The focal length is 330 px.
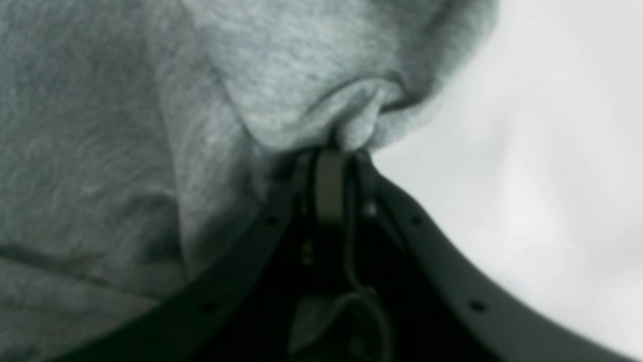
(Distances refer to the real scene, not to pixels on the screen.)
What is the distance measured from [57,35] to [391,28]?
0.111m

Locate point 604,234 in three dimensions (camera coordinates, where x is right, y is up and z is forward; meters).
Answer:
(0.106, -0.020, 0.114)

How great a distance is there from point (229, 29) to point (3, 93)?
7.7 centimetres

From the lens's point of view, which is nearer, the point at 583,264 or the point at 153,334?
the point at 153,334

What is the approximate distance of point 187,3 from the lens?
0.362 ft

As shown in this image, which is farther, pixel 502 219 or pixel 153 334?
pixel 502 219

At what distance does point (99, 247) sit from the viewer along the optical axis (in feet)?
0.384

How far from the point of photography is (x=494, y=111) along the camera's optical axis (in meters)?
0.121

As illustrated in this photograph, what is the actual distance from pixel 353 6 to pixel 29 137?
0.381ft

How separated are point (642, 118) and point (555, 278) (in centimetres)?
6.7

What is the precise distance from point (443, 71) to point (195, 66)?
0.081 metres

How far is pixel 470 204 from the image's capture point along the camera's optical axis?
0.123 metres

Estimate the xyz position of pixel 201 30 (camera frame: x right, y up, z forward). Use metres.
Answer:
(-0.039, 0.049, 0.111)

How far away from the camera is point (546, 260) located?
0.118m

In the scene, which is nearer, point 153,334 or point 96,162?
point 153,334

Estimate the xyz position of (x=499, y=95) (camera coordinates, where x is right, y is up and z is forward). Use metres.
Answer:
(0.068, 0.032, 0.121)

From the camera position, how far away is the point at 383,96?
0.366ft

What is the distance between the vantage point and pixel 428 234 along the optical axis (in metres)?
0.077

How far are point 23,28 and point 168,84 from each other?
51 millimetres

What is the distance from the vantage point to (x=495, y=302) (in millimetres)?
57

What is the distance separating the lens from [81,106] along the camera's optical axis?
11.6 cm
